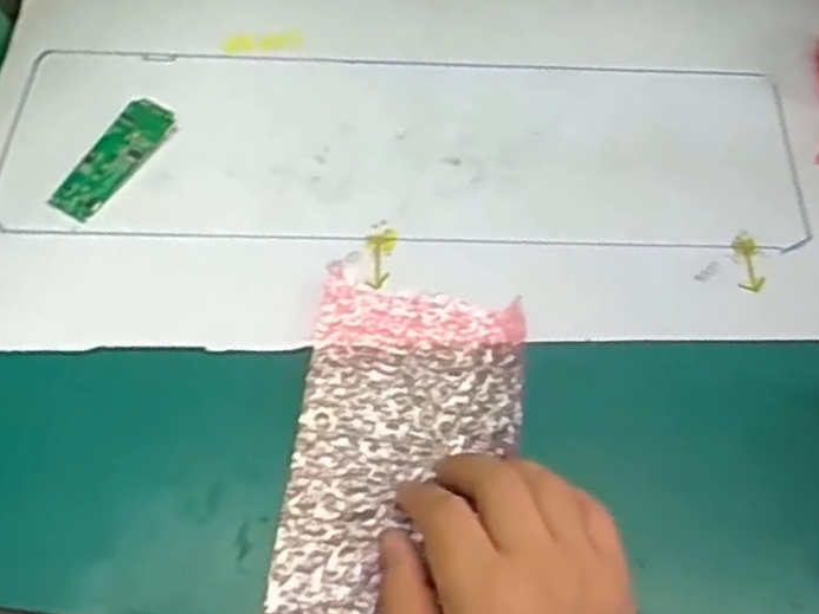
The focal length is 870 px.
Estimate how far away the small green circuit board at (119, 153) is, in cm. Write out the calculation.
Endpoints: (160, 104), (67, 216)
Real size ≈ 7.7 cm
Size in the image = √((160 − 67)² + (216 − 104)²) = 146 px
Depth = focal length × real size ÷ size in the image = 870 × 7.7 ÷ 146 = 45.9 cm
